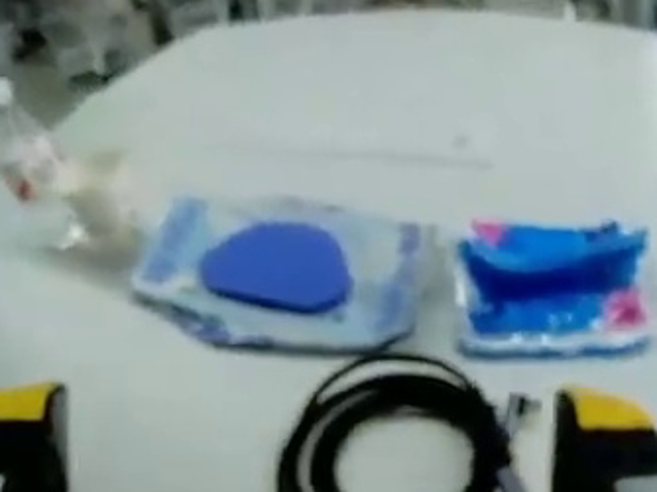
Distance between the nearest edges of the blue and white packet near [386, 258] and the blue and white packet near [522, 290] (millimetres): 19
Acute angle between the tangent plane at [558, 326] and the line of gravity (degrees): 83
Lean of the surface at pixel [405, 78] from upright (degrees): 90
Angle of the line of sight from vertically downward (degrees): 47
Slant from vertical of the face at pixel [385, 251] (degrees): 84
